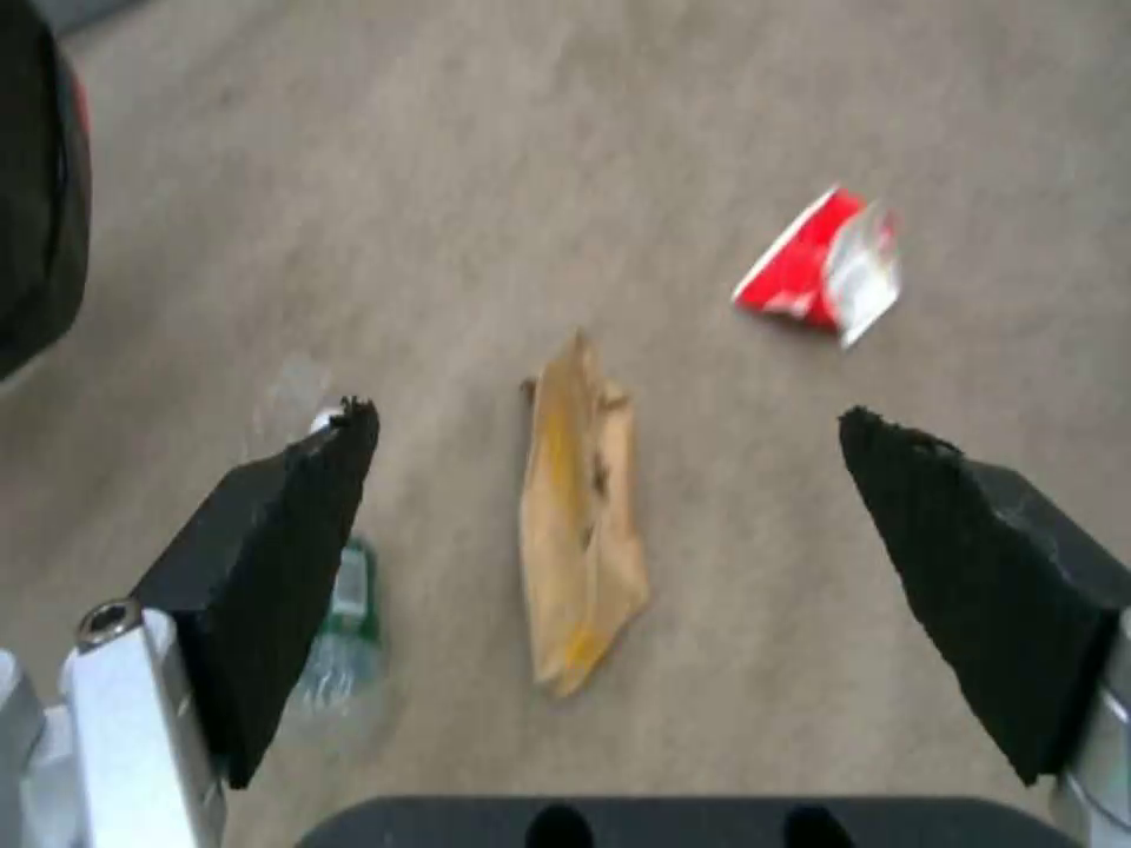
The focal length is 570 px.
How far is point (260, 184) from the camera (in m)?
0.567
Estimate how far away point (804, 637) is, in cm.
39.0
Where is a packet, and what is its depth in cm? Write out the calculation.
Position in the image: (825, 265)
Edges: (792, 319), (886, 213)
Size in the image = sqrt((886 - 792)^2 + (319 - 213)^2) = 142 px
Actual size: about 13.1 cm
Distance = focal length * actual size / size in the image = 570 * 13.1 / 142 = 52.6 cm
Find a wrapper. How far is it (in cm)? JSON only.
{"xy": [582, 530], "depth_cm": 36.9}
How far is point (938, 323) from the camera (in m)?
0.503
